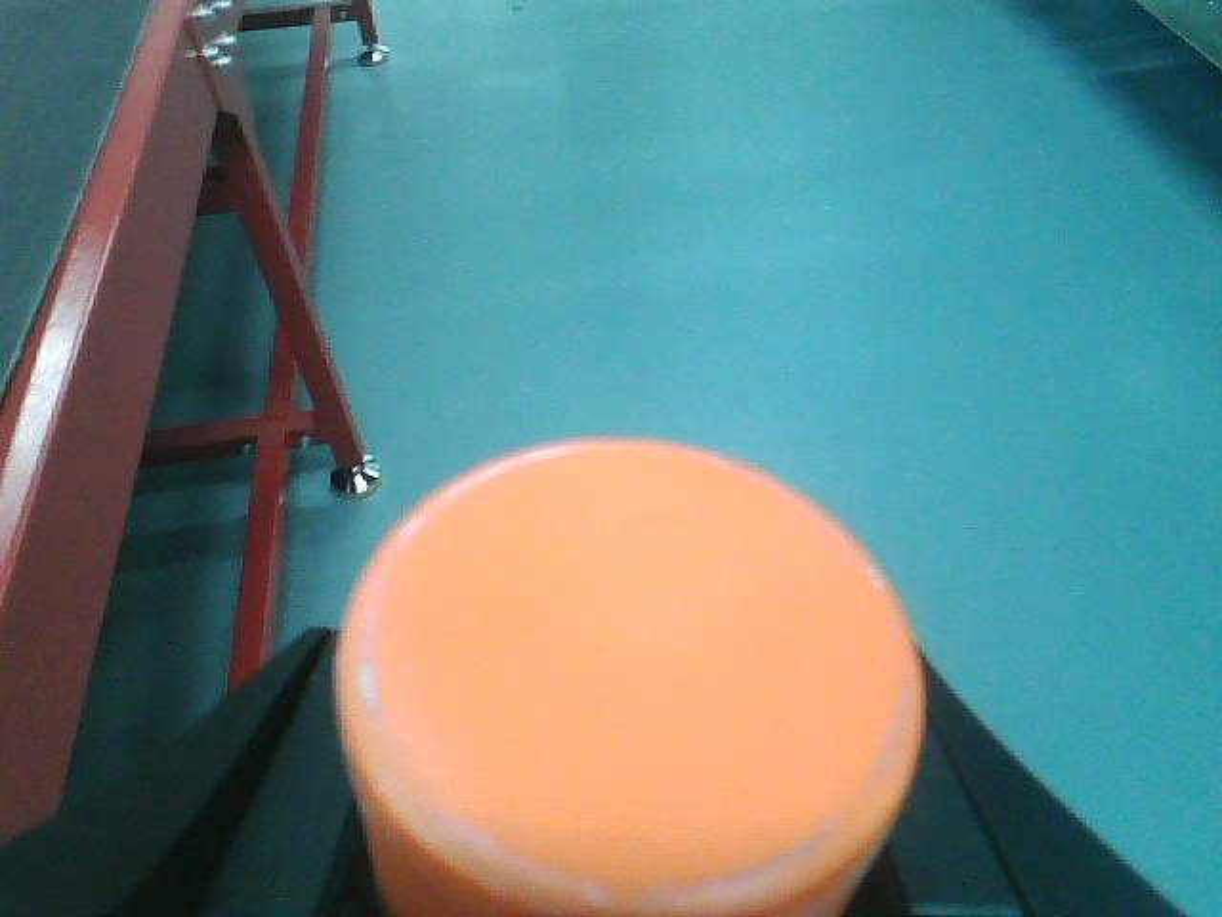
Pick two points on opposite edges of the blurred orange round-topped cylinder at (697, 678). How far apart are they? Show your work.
Physical size ≈ 5.2 cm
Edge pixels: (337, 678), (923, 678)
Size in the image = 923 - 337 = 586 px
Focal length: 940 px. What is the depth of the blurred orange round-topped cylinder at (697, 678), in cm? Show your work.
Distance = focal length · physical size / size in the image = 940 · 5.2 / 586 = 8.3 cm
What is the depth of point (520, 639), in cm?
8.4
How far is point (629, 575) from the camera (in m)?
0.090
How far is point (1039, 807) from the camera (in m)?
0.088
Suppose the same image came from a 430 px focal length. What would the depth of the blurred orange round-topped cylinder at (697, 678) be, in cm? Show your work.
Distance = focal length · physical size / size in the image = 430 · 5.2 / 586 = 3.8 cm
